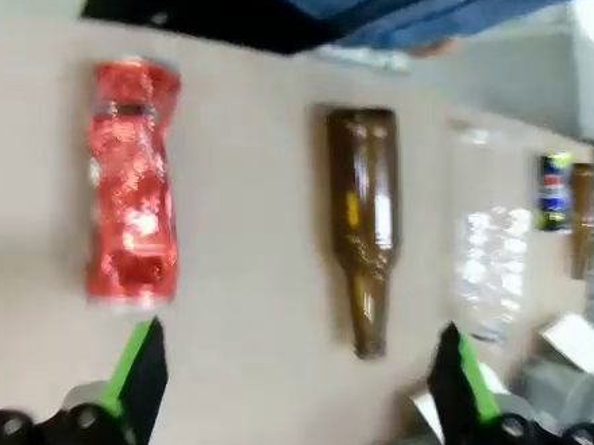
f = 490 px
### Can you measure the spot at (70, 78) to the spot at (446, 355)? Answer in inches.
9.6

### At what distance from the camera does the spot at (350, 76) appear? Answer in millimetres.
397

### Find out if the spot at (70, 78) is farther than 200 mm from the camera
yep

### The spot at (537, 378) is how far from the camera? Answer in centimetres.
59.5

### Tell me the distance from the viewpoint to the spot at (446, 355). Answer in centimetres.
13.3

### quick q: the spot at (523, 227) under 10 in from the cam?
nope

